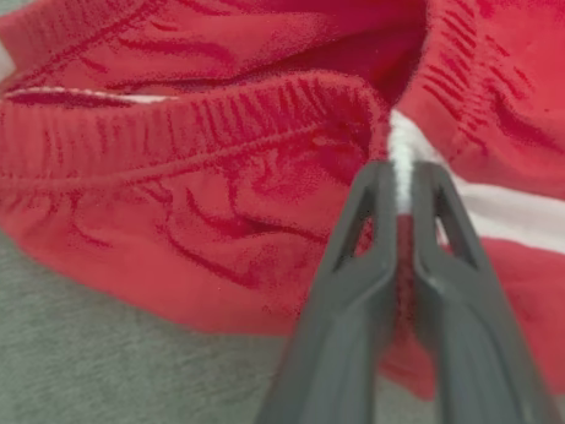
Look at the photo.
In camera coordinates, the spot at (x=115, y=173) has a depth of 15 centimetres.
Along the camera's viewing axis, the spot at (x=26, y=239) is 14 centimetres out.
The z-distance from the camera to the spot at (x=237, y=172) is 15 centimetres.
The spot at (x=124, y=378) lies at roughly 14 centimetres from the camera.
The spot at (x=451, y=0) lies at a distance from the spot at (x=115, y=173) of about 9 centimetres.
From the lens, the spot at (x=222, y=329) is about 14 centimetres away.
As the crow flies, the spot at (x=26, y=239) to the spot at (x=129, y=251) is 2 centimetres.
